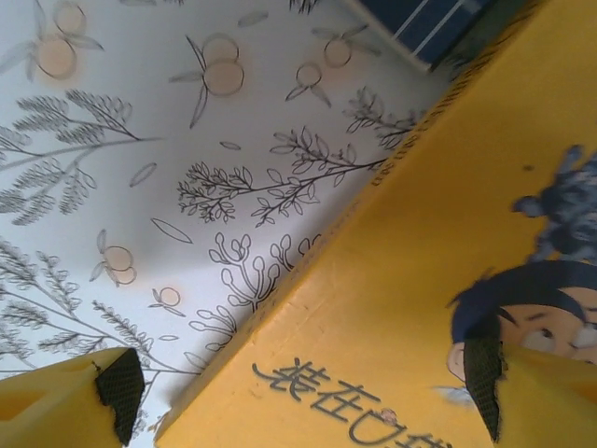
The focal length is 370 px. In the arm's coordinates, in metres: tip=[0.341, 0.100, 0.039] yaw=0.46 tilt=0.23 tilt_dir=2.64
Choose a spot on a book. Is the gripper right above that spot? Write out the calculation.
Book: pixel (465, 243)
Going straight down, the gripper lands at: (308, 346)
Offset right in the image ≈ 0.038 m
Offset up in the image ≈ 0.031 m
Image right, in the arm's axes = (cos(yaw), sin(yaw)) = (cos(0.46), sin(0.46)) = (0.896, 0.444)
Image up, in the arm's axes = (-sin(yaw), cos(yaw)) = (-0.444, 0.896)
Move = offset right × image right + offset up × image up = 0.038 × (0.896, 0.444) + 0.031 × (-0.444, 0.896) = (0.020, 0.045) m
Target = tip + move = (0.341, 0.100) + (0.020, 0.045) = (0.361, 0.145) m
Length of the move = √(0.020² + 0.045²) = 0.049 m
Lined up (within 0.02 m)? 0.049 ≥ 0.02, so no
